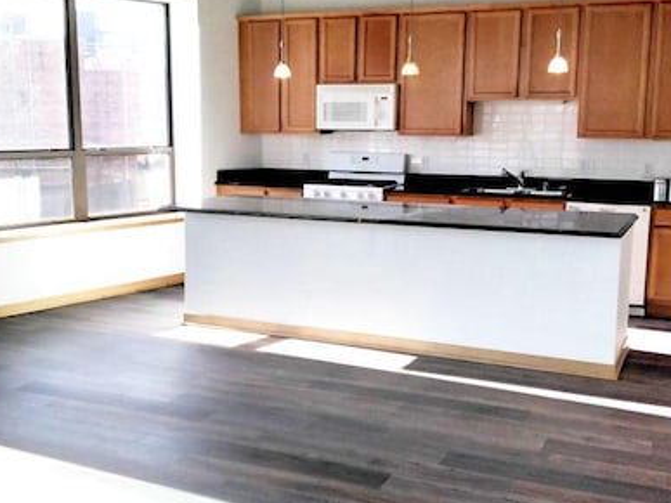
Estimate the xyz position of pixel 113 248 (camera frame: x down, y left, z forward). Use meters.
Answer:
(-0.02, 1.86, 7.09)

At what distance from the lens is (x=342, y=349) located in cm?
558

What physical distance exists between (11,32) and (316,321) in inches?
129

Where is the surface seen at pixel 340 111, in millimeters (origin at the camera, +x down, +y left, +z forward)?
(-1251, -45, 7632)

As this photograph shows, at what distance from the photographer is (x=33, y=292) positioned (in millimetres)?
6544

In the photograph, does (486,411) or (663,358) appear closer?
(486,411)

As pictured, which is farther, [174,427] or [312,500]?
[174,427]

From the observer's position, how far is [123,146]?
744 centimetres

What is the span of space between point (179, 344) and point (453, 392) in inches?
76.0

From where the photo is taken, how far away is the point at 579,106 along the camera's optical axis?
22.3 feet

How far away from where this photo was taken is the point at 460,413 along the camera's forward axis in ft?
14.4

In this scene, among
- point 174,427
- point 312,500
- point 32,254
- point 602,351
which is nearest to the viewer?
point 312,500

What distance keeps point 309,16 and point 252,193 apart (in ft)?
5.54

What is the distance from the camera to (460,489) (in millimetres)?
3496

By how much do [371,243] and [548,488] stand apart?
7.68 feet

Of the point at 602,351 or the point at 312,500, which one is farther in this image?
the point at 602,351

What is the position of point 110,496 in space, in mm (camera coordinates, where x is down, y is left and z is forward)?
(974, 896, 3377)

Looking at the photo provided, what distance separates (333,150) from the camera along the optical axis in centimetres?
813

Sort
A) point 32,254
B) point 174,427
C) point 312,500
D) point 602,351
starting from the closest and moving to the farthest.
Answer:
point 312,500, point 174,427, point 602,351, point 32,254

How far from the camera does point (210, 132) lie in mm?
7862

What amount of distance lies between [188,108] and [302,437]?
4.51 m

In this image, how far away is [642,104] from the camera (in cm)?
660

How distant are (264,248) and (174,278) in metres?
1.98
